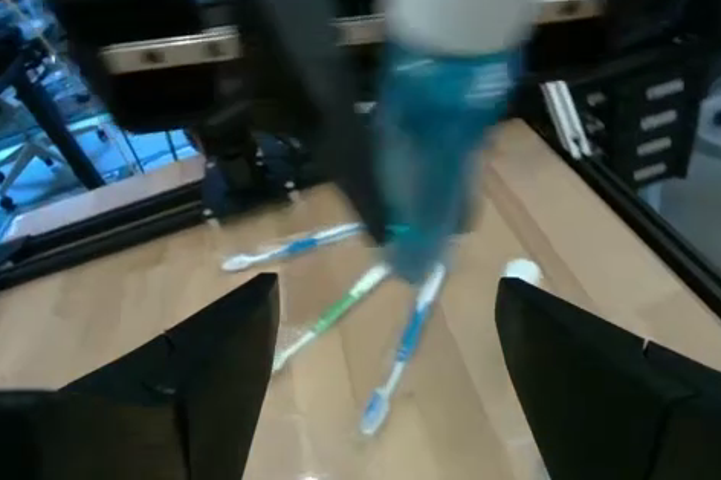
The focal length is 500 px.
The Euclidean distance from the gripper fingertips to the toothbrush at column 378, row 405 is 0.30 m.
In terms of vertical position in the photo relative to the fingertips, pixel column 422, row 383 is further down.
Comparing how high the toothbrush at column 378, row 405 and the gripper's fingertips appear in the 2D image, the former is lower.
